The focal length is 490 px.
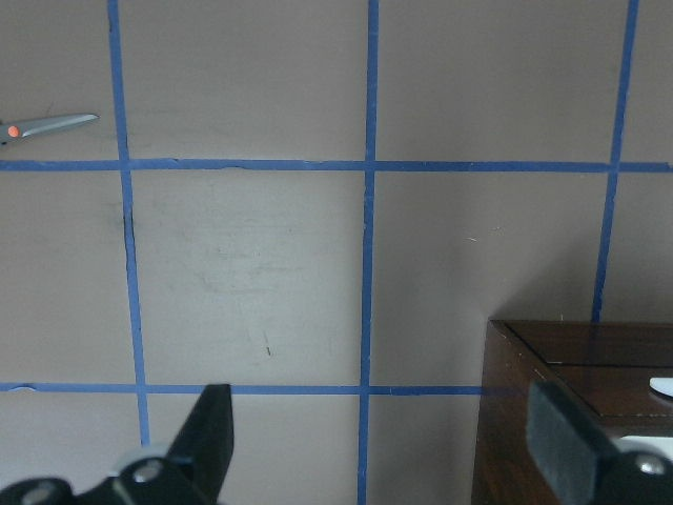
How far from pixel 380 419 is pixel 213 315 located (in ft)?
0.685

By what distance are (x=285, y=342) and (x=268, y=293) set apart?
5.6cm

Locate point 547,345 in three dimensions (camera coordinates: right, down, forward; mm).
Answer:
(186, 85, 440)

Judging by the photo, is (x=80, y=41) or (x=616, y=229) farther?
(x=616, y=229)

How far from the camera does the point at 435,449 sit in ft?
1.760

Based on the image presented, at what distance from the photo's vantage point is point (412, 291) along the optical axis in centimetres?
50.4

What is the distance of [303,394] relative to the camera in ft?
1.700

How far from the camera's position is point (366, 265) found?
49.5 centimetres

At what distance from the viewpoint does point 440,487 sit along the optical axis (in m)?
0.542

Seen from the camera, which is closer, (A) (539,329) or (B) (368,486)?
(A) (539,329)

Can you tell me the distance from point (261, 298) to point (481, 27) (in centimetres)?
34.0

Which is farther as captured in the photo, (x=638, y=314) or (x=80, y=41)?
(x=638, y=314)

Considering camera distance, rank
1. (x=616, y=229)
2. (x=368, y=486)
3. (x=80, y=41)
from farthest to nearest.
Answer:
(x=368, y=486) > (x=616, y=229) > (x=80, y=41)

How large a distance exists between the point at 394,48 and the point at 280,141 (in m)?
0.140

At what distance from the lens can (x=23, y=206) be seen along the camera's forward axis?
481mm

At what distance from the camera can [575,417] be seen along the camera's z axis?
0.401 ft

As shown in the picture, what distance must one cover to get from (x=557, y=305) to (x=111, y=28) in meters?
0.519

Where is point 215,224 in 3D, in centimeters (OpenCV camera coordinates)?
(-12.7, -2.7, 49.0)

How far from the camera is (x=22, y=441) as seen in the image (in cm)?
51.8

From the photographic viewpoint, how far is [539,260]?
0.502m

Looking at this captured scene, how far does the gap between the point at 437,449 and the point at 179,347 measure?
0.302 metres

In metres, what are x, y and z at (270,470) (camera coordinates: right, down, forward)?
(-0.078, 0.242, 0.537)

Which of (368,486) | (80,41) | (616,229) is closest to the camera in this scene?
(80,41)
